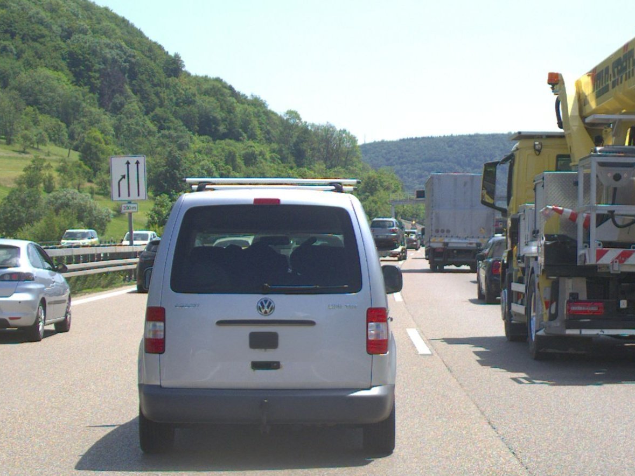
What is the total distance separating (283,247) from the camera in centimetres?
1170

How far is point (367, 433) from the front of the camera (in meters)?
12.3

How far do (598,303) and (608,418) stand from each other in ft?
13.3

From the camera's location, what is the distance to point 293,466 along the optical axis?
469 inches

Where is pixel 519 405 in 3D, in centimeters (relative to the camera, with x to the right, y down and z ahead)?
(177, 146, 1610)

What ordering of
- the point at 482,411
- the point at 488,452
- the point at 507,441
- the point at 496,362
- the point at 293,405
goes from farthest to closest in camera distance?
the point at 496,362
the point at 482,411
the point at 507,441
the point at 488,452
the point at 293,405

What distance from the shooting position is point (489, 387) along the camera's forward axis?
18.0 m

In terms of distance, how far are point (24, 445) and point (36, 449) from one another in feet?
0.85

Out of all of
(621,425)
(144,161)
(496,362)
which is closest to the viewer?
(621,425)

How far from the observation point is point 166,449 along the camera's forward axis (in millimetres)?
12144

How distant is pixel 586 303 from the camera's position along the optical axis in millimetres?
18823

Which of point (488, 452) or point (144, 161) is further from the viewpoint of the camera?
point (144, 161)

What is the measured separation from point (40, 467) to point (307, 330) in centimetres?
197

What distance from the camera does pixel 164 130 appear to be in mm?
65284

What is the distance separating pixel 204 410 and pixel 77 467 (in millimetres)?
943

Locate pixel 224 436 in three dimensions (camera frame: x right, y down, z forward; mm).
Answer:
(-624, 1323, 12343)

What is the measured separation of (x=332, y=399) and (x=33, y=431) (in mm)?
3306

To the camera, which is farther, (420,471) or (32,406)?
(32,406)

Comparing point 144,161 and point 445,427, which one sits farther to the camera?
point 144,161

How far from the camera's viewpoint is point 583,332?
19125 millimetres

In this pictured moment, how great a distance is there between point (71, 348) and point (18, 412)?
8553 millimetres

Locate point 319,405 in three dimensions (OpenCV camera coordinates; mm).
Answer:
(14, 1048, 11583)

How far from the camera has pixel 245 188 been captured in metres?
13.4
